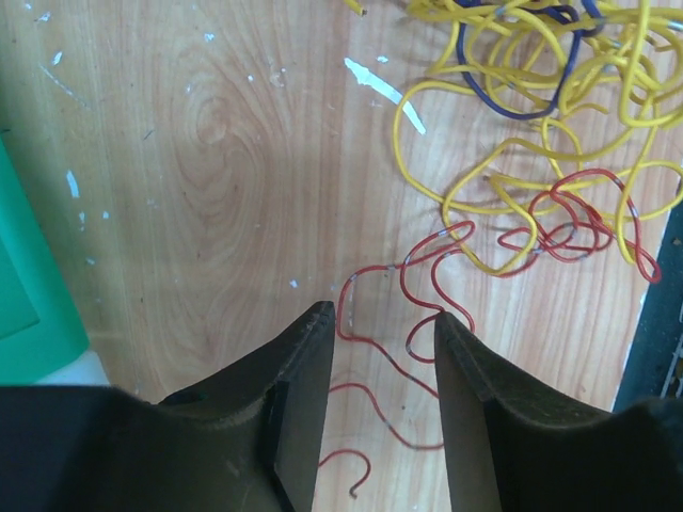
ok so the surface at (x=307, y=459) and the surface at (x=181, y=188), which one is further away from the camera in this shot
Use a full sentence.
Answer:
Between the surface at (x=307, y=459) and the surface at (x=181, y=188), the object deeper in the scene is the surface at (x=181, y=188).
Depth to the surface at (x=477, y=226), please. In cm, please. Use a full sentence.
Answer:
In this image, the depth of the surface at (x=477, y=226) is roughly 16.3 cm.
Tell me the distance between the surface at (x=307, y=459) and the surface at (x=142, y=390). In cm, please. Use a full sentence.
Answer:
Measured in 3D, the distance from the surface at (x=307, y=459) to the surface at (x=142, y=390) is 10.7 cm.
